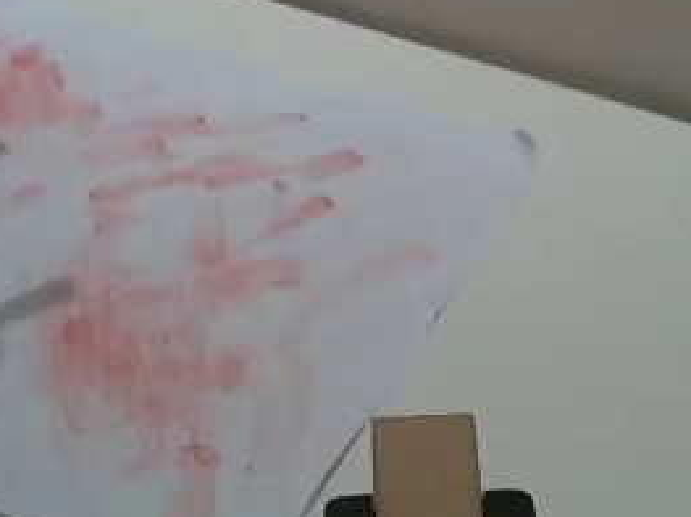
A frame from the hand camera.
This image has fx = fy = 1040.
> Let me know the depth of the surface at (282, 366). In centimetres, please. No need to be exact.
31 centimetres
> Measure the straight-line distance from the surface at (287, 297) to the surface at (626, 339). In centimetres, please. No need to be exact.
10 centimetres
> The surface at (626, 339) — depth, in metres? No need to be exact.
0.30 metres
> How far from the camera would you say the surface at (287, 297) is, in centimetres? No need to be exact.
33 centimetres
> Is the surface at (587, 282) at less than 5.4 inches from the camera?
no
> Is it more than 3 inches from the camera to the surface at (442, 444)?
yes
